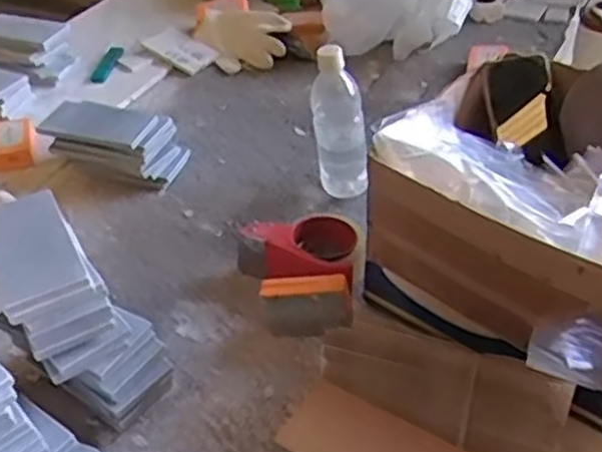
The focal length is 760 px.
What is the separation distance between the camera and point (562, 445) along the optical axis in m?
0.621

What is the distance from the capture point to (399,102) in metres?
1.200

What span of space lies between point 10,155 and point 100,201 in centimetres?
17.5

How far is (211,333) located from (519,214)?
14.21 inches

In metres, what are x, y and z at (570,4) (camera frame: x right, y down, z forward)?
(0.456, -0.375, 1.284)

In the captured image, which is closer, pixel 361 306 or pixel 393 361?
pixel 393 361

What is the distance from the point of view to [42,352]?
2.209 ft

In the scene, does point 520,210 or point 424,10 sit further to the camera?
point 424,10

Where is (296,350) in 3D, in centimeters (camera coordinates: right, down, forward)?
(-0.4, 13.4, 82.1)

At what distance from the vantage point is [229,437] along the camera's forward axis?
737 mm

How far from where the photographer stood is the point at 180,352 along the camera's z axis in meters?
0.830

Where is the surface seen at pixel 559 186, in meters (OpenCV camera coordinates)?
(0.253, -0.038, 0.745)

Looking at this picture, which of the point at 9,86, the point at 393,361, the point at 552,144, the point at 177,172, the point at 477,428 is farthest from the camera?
the point at 9,86

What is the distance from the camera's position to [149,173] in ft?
3.374

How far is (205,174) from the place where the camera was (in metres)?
1.069

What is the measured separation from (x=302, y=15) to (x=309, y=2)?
0.086 metres

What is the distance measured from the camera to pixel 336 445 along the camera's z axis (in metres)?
0.616

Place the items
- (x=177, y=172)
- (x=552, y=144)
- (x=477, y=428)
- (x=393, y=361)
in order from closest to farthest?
(x=477, y=428)
(x=393, y=361)
(x=552, y=144)
(x=177, y=172)

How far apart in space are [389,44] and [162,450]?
2.740ft

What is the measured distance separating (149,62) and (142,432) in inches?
29.72

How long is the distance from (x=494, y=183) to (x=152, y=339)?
0.363 meters

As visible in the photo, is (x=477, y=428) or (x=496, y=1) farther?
(x=496, y=1)

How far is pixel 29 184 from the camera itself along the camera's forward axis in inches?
42.99
